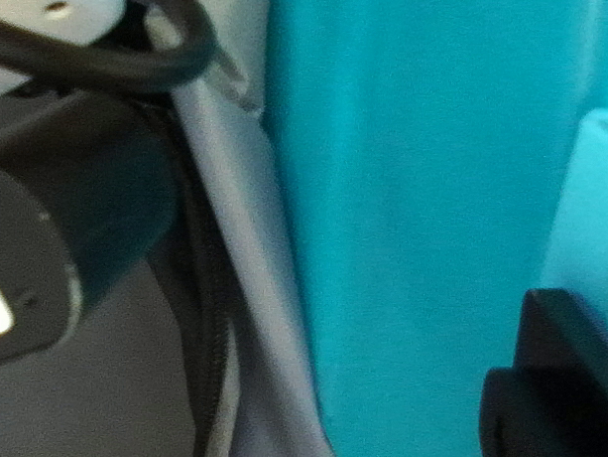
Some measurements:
Q1. Point (284, 451) vs point (0, 183): how much deeper into the scene is the first? I need it in mm. Tell me briefly.
A1. Depth-wise, point (284, 451) exceeds point (0, 183) by 191 millimetres.

Q2. What's the distance to point (225, 204) from the camera position? I need it in mm. Answer in a sentence.
A2. The distance from the camera to point (225, 204) comes out to 296 millimetres.

Q3. Tell me the distance between point (82, 114) and point (0, 183). I need it in mm. Tell me briefly.
A3. Between point (82, 114) and point (0, 183), the distance is 26 millimetres.

